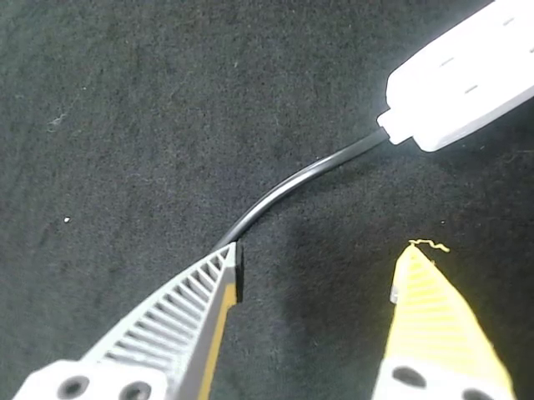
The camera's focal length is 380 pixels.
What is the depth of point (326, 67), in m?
0.152
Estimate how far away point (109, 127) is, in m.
0.177
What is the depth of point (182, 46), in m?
0.173
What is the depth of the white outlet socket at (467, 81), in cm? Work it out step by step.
True size ~ 3.1 cm
Edges: (439, 37), (493, 119)
Size in the image = sqrt((493 - 439)**2 + (119 - 37)**2) = 98 px
Depth = focal length * true size / size in the image = 380 * 3.1 / 98 = 12.0 cm
